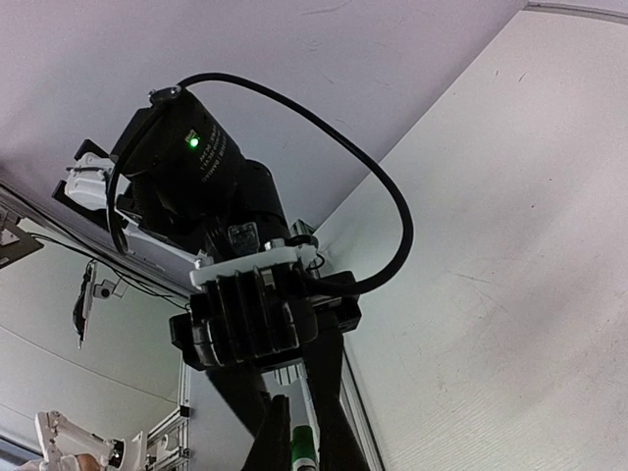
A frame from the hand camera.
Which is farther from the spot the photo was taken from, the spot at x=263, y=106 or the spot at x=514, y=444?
spot at x=263, y=106
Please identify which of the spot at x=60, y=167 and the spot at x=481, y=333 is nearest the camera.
spot at x=481, y=333
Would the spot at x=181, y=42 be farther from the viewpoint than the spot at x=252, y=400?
yes
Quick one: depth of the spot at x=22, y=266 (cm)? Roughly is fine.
108
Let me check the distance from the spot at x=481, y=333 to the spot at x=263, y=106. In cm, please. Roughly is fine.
51
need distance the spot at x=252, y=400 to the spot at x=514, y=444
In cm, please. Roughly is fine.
27
